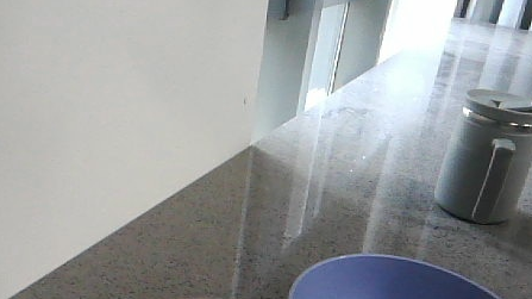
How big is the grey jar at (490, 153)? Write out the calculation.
Real size ≈ 14.1 cm
Edge pixels: (467, 220), (511, 94)
Apparent size = sqrt((511 - 467)^2 + (220 - 94)^2) = 133 px
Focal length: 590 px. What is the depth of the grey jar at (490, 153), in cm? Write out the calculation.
Depth = focal length * real size / apparent size = 590 * 14.1 / 133 = 62.5 cm
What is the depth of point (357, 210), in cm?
61.6
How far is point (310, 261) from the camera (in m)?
0.515
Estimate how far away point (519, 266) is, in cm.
55.7
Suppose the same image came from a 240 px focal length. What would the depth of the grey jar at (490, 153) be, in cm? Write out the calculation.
Depth = focal length * real size / apparent size = 240 * 14.1 / 133 = 25.4 cm
